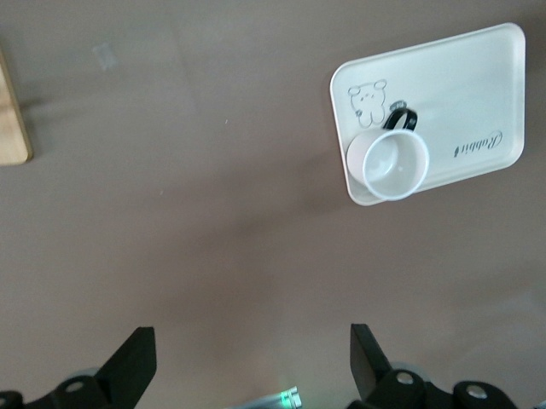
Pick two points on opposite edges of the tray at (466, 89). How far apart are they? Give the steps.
Actual span ~ 22.4 cm
Edges: (419, 45), (452, 181)
Span in pixels = sqrt((452 - 419)**2 + (181 - 45)**2) = 140 px
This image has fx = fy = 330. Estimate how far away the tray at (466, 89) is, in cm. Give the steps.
Distance from the camera = focal length * actual span / span in pixels = 330 * 22.4 / 140 = 52.8 cm
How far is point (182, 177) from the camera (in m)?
0.492
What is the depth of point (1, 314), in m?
0.516
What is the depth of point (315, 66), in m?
0.470
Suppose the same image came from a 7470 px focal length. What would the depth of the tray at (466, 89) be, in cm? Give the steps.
Distance from the camera = focal length * actual span / span in pixels = 7470 * 22.4 / 140 = 1195.2 cm
